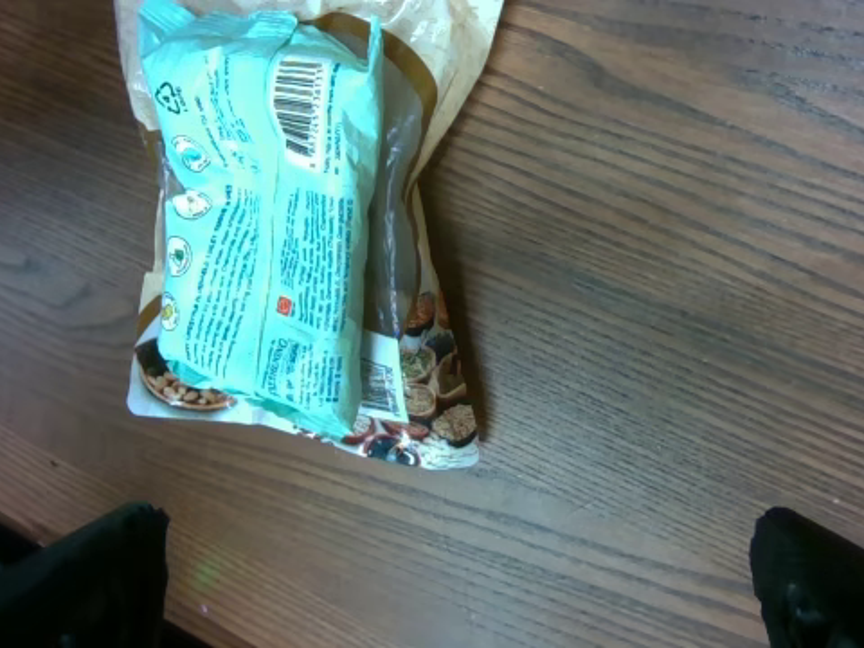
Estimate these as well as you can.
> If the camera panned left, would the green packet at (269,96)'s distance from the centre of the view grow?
No
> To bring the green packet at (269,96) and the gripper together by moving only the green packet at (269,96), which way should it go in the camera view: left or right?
Right
